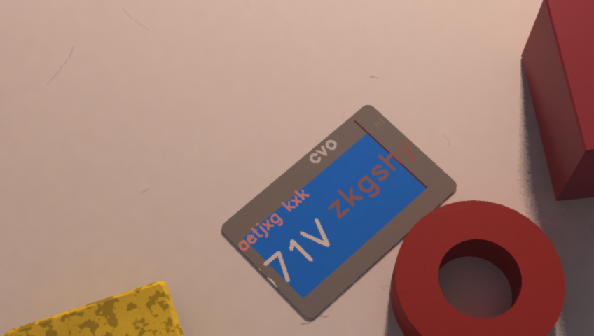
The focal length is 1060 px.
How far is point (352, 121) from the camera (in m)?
0.453
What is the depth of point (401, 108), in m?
0.457
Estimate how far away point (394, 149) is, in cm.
44.7
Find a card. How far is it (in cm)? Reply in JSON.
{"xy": [338, 210], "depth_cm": 43.5}
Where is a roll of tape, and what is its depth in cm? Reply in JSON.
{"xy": [490, 243], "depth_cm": 41.3}
